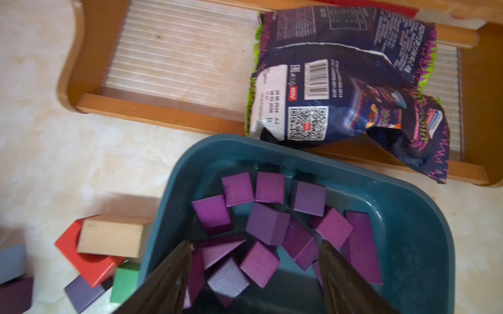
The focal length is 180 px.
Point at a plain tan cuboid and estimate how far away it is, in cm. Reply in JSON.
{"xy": [112, 234], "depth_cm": 17.4}
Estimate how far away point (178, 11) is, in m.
0.25
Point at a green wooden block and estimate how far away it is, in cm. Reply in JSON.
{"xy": [124, 287], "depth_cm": 17.9}
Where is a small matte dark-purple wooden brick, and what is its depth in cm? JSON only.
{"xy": [82, 295], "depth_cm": 17.3}
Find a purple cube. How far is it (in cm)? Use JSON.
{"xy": [268, 221], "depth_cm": 17.7}
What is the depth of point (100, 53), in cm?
21.8
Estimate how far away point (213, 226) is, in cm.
18.7
